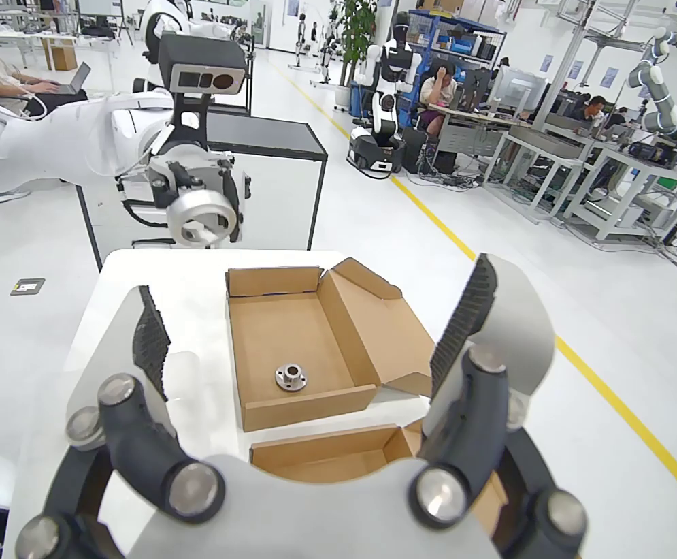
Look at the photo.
The small silver flanged hub at column 290, row 377 from the point at column 478, row 320, distance? The small silver flanged hub at column 290, row 377 and the point at column 478, row 320 are 0.52 metres apart.
What's the distance to the small silver flanged hub at column 290, row 377 from the camera position? The estimated depth of the small silver flanged hub at column 290, row 377 from the camera is 0.56 metres.
How much distance separates the camera from the point at column 65, row 263? The point at column 65, row 263 is at a depth of 1.74 metres.
Depth estimate for the point at column 194, row 153, please. The point at column 194, row 153 has a depth from the camera of 0.30 metres.
